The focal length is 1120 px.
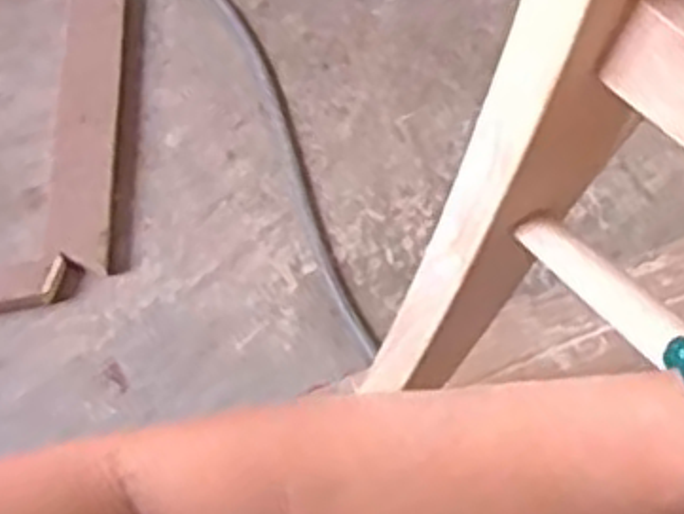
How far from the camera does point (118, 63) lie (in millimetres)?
967

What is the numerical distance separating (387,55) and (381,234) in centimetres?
17.6

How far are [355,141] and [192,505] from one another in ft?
2.21

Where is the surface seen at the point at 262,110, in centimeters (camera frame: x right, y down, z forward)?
(-7.0, -12.8, 98.0)

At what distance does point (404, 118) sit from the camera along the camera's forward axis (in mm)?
978

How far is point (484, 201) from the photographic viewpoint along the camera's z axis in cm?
50.1

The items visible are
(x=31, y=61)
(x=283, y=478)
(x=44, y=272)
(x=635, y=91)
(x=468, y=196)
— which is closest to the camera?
(x=283, y=478)

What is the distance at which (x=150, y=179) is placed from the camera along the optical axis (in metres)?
0.94

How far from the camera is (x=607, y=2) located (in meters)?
0.36

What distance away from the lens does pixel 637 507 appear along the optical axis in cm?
33.8

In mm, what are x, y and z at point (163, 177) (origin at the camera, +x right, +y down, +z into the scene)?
(-151, -67, 940)

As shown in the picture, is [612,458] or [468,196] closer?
[612,458]

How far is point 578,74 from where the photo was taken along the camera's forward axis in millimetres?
405

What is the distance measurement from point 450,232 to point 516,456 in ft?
0.75

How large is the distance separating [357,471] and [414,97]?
0.69 m

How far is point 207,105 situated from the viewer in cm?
98.0

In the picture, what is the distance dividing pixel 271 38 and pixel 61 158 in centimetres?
22.4

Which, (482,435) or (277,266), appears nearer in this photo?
(482,435)

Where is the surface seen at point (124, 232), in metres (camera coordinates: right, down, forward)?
(-0.179, -0.020, 0.913)

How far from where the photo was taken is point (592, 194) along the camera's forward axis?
0.97 metres

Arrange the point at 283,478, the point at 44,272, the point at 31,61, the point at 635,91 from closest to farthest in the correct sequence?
the point at 283,478 → the point at 635,91 → the point at 44,272 → the point at 31,61

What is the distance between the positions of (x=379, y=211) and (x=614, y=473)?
615 mm

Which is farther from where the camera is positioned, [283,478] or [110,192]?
[110,192]
